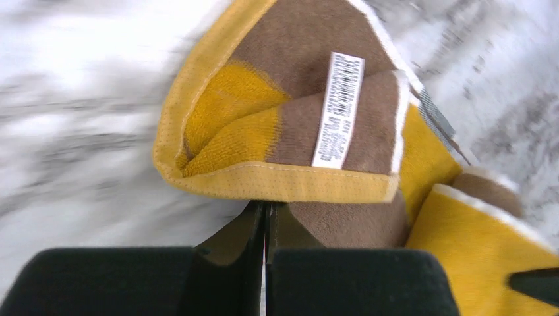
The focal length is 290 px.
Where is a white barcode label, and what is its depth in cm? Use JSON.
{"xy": [338, 108], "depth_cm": 12.7}
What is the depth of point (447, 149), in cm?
19.5
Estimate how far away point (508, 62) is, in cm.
20.5
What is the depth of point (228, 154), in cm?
12.1
